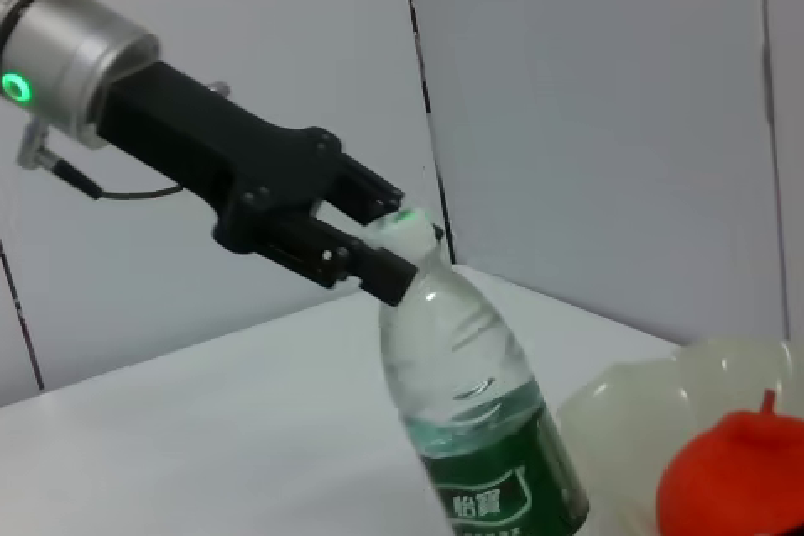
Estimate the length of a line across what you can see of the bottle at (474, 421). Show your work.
Actual size ≈ 5.9 cm
Edge pixels: (415, 447), (541, 392)
Size in the image = √((541 − 415)² + (447 − 392)²) = 137 px
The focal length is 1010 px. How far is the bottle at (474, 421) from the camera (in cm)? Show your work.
Depth = focal length × actual size ÷ size in the image = 1010 × 5.9 ÷ 137 = 43.5 cm
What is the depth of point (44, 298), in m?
0.864
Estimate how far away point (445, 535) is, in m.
0.546
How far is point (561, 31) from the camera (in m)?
0.743
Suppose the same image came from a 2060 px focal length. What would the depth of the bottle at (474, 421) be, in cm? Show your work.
Depth = focal length × actual size ÷ size in the image = 2060 × 5.9 ÷ 137 = 88.7 cm
